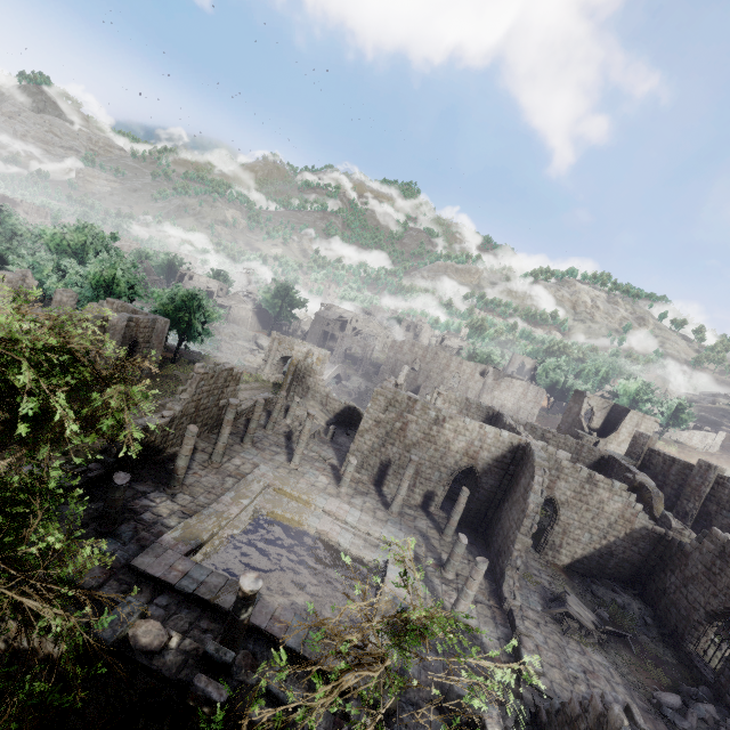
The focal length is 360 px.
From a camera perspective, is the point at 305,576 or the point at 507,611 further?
the point at 507,611

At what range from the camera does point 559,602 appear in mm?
19484

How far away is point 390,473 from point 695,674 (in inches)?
696

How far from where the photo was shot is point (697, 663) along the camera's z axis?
17609 mm

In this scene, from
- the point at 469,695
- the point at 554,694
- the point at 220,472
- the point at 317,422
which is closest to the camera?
the point at 469,695

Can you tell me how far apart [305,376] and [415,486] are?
1615 centimetres

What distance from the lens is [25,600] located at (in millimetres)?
3465

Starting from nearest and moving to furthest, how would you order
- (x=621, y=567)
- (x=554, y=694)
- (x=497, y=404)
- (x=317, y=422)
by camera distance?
(x=554, y=694), (x=621, y=567), (x=317, y=422), (x=497, y=404)

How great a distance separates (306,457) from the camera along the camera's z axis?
25.8 meters

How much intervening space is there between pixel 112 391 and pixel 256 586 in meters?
6.16

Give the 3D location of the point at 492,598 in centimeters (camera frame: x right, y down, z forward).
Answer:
(636, 1167, 1827)

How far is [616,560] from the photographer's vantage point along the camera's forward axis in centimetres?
2302

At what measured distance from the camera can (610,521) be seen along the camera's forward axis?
22.9 m

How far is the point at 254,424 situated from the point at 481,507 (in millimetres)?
15970

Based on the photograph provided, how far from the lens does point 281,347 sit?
46.6 meters

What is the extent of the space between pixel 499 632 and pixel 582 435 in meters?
28.7

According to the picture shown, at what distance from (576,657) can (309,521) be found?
13632 mm

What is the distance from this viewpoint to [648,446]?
31828mm

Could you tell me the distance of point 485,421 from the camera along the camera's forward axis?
33188mm

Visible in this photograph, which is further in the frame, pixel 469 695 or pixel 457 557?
pixel 457 557

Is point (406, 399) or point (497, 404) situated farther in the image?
point (497, 404)

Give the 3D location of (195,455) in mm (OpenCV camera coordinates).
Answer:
(-9724, 5206, 20953)

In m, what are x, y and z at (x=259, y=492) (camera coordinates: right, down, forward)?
(-5.62, 6.77, 19.44)
